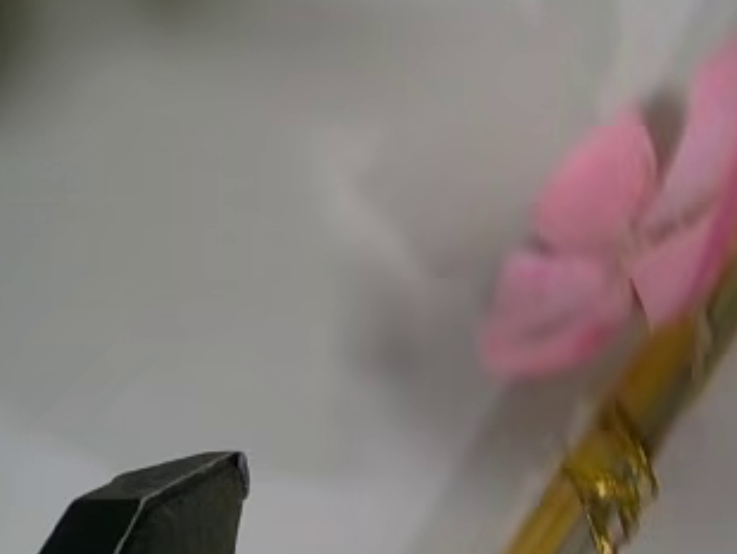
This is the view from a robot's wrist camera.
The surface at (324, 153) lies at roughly 6 in from the camera.
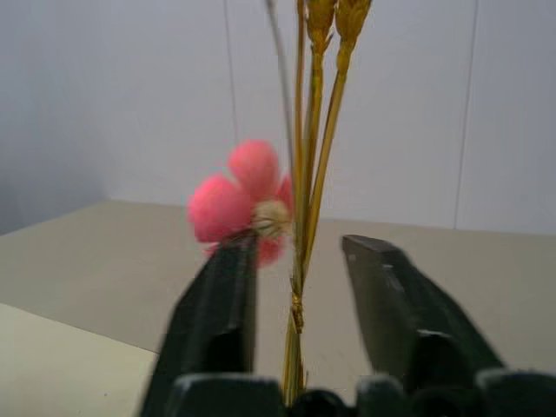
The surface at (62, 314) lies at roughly 17 in from the camera.
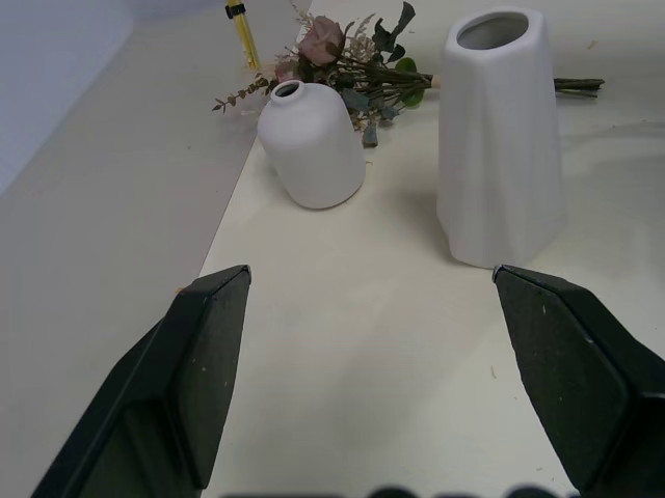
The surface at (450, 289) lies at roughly 11 in from the camera.
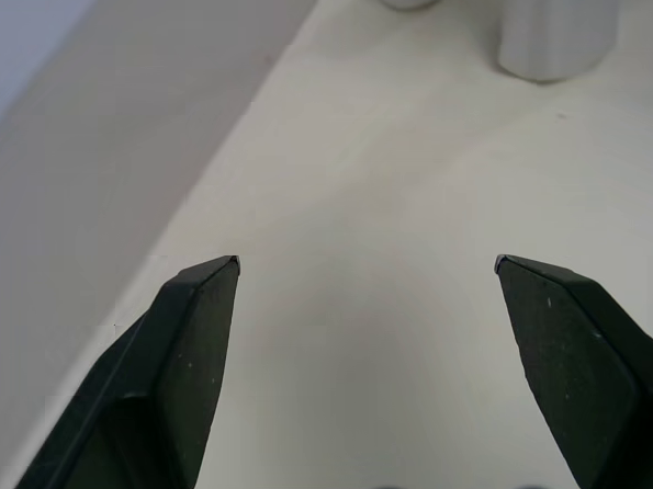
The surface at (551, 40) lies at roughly 11 in from the camera.
